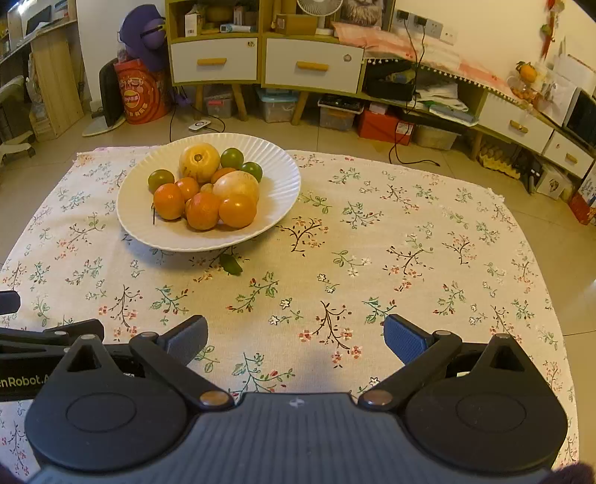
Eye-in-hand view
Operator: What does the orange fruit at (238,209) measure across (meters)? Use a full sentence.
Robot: The width across the orange fruit at (238,209) works out to 0.035 m.
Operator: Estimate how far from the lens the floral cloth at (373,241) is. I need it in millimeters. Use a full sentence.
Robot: Relative to the camera, the floral cloth at (373,241) sits at a depth of 295 mm.
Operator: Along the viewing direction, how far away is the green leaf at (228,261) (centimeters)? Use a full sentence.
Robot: The green leaf at (228,261) is at a depth of 27.3 cm.
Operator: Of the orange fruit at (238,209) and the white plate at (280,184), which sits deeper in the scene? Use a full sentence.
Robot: Between the orange fruit at (238,209) and the white plate at (280,184), the more distant from the lens is the white plate.
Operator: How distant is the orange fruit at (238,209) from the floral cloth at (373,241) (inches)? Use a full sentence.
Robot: The 3D distance between the floral cloth at (373,241) and the orange fruit at (238,209) comes to 5.8 in.
